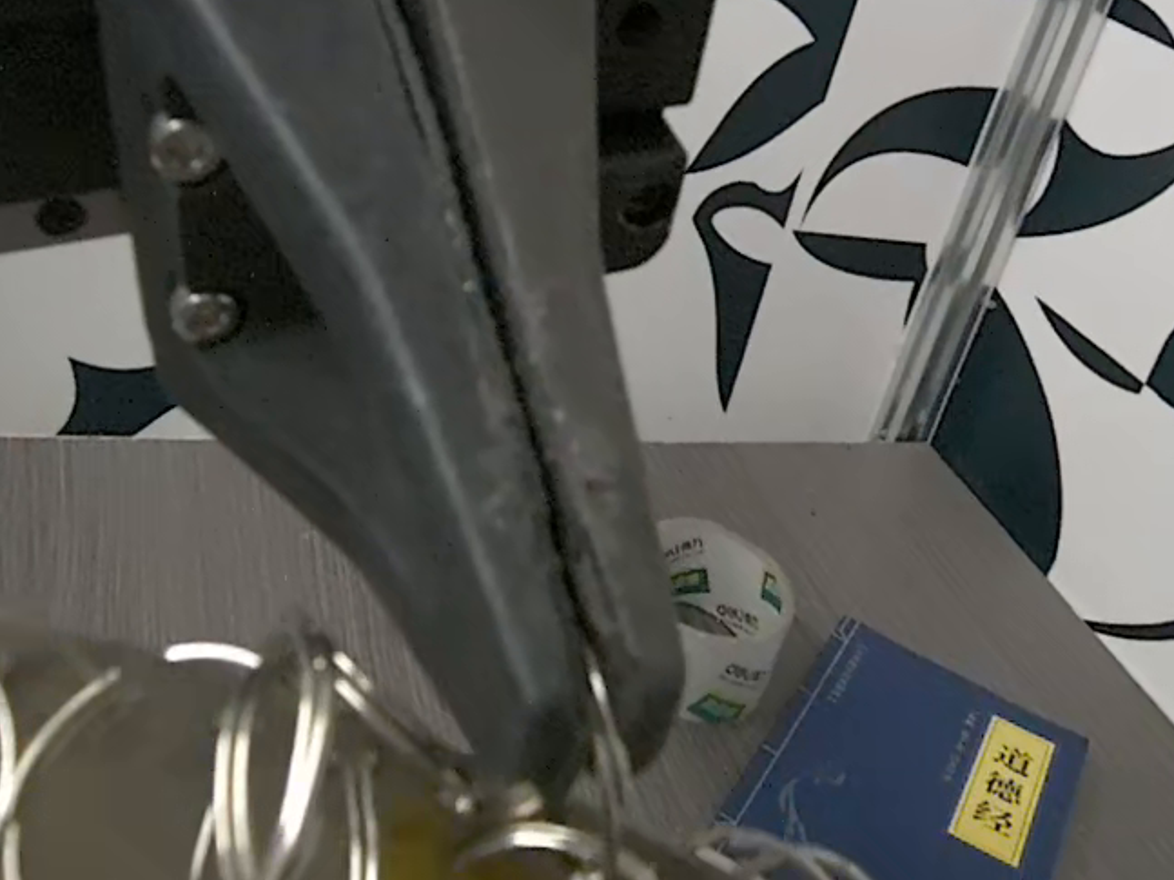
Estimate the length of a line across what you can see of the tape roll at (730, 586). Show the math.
Physical size: about 9.4 cm
Edge pixels: (720, 524), (746, 711)
Apparent size = sqrt((746 - 720)^2 + (711 - 524)^2) = 189 px
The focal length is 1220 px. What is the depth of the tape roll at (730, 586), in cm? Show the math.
Distance = focal length * physical size / apparent size = 1220 * 9.4 / 189 = 60.7 cm
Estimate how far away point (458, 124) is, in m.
0.103
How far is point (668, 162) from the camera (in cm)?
16.5
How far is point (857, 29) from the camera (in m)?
0.769
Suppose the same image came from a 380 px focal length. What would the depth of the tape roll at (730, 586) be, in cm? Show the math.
Distance = focal length * physical size / apparent size = 380 * 9.4 / 189 = 18.9 cm
